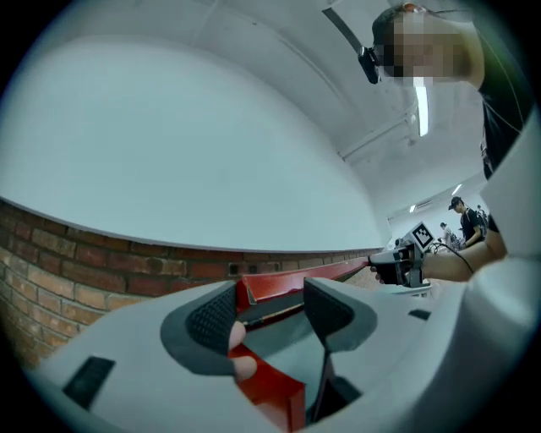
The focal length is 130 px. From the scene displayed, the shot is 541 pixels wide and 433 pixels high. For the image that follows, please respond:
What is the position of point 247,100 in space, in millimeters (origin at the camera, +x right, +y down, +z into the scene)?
(-147, -722, 621)

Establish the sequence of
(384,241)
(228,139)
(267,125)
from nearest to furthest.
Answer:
1. (228,139)
2. (267,125)
3. (384,241)

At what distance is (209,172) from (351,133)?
7.829 ft

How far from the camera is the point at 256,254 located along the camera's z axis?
48.6 centimetres

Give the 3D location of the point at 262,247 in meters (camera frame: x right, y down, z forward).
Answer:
(-0.025, 0.090, 0.364)

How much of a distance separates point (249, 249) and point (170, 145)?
374mm

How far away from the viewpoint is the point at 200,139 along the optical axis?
0.346 metres

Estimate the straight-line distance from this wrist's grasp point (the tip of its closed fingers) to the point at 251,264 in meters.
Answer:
0.382

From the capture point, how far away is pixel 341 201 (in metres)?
1.001

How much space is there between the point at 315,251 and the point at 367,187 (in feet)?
11.299

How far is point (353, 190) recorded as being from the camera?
152.9 cm

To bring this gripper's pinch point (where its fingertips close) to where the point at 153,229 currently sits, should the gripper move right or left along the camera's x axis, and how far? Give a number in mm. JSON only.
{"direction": "left", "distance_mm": 251}

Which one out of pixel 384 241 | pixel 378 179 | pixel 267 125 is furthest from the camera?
pixel 378 179

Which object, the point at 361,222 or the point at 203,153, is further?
the point at 361,222

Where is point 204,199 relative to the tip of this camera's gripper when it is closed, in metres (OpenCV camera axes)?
(-0.178, -0.098, 0.195)

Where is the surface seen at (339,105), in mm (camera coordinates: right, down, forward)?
(934, -1525, 1289)

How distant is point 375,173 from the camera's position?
2630 millimetres

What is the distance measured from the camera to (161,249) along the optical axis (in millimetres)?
297

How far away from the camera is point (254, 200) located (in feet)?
1.332

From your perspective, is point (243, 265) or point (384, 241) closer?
point (243, 265)

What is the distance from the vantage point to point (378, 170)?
8.247 feet

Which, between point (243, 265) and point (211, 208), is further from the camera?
point (243, 265)

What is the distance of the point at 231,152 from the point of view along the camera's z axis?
1.341ft

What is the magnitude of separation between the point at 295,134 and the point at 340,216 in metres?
0.704

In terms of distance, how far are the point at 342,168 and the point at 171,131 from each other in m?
1.830

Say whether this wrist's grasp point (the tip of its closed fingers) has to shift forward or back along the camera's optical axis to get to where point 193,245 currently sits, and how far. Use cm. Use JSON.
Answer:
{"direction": "forward", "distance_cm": 14.8}

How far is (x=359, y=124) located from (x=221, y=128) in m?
2.281
